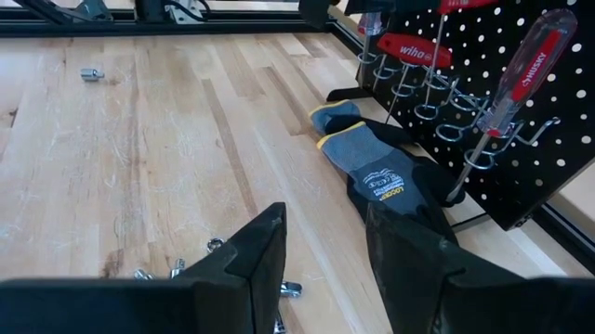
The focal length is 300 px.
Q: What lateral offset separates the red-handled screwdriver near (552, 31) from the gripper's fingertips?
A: right: 15.1 centimeters
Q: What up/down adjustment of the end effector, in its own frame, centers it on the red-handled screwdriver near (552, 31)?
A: up: 6.9 centimeters
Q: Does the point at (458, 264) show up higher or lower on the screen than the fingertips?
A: lower
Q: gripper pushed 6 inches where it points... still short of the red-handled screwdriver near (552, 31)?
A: no
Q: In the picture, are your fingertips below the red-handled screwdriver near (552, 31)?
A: yes
